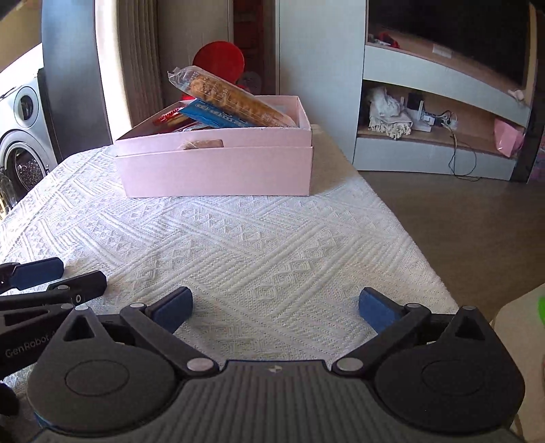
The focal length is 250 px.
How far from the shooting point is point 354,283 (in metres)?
0.164

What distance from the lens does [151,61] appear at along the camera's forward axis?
2.389ft

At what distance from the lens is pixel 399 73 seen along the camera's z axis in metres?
1.089

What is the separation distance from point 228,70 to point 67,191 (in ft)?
2.482

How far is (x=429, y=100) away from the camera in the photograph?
4.811ft

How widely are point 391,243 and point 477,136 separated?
236.2cm

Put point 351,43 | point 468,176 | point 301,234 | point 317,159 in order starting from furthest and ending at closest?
point 468,176
point 351,43
point 317,159
point 301,234

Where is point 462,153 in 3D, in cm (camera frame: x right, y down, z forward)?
(133.9, -54.5, 138.9)

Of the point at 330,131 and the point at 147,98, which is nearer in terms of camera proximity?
the point at 147,98

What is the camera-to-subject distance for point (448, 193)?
134.2 centimetres

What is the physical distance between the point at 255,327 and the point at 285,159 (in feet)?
0.487

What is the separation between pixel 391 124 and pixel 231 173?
143.3cm

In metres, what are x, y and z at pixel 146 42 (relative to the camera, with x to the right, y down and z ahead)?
(-0.467, -0.685, 0.654)

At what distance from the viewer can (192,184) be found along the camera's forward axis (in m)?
0.241

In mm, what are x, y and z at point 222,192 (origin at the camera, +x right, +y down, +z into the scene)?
(-51, -37, 246)

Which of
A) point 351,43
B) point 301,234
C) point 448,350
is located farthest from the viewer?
point 351,43

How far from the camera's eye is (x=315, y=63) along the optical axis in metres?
1.053

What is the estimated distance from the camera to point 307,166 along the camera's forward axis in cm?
22.8

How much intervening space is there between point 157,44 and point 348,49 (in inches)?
35.33

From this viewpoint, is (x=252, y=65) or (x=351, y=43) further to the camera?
(x=252, y=65)

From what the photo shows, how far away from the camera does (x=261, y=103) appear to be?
29.4 cm

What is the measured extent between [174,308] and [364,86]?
5.131 feet

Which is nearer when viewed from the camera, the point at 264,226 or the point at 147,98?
the point at 264,226
